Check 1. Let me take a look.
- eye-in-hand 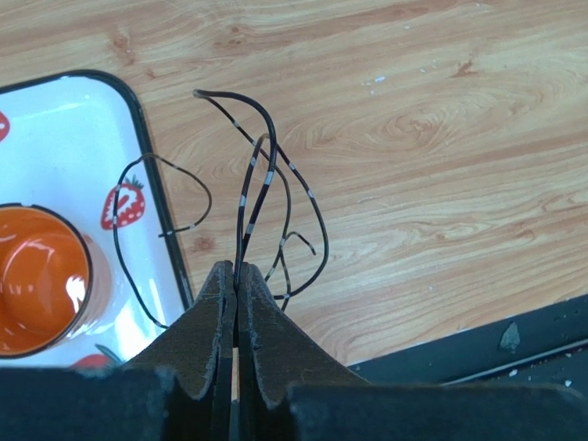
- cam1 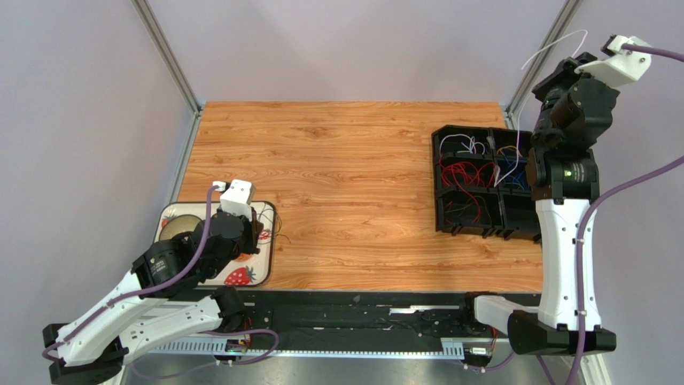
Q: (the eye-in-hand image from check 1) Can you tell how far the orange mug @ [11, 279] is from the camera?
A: About 13 inches from the camera.
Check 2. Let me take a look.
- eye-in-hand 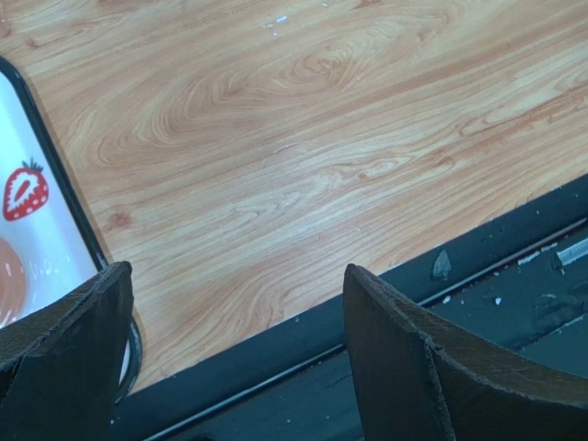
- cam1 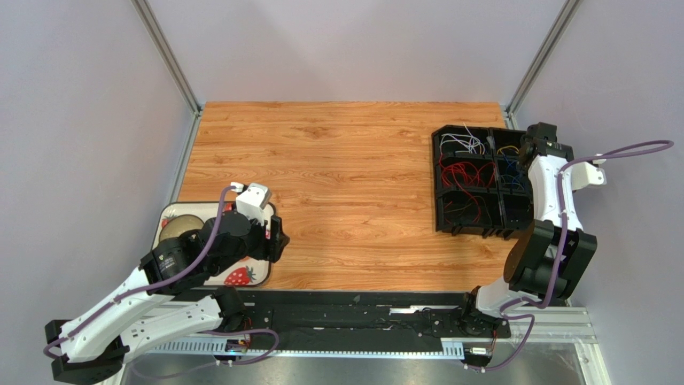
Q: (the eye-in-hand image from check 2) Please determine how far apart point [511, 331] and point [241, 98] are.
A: The distance is about 11 inches.
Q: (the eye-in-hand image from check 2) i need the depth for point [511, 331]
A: Approximately 17 inches.
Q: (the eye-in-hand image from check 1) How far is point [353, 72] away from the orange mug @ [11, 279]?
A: The distance is about 12 inches.
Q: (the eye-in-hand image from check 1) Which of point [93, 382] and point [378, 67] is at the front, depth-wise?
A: point [93, 382]
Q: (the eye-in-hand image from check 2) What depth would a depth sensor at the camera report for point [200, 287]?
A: It's roughly 14 inches from the lens.
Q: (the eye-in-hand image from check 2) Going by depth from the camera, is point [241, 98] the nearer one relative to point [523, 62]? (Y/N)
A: Y.
